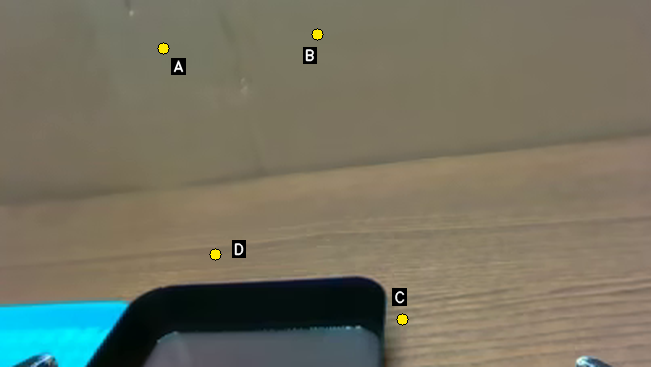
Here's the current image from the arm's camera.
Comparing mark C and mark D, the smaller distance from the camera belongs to mark C.
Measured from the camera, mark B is 57cm away.
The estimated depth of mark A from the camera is 59cm.
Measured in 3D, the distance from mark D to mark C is 21cm.
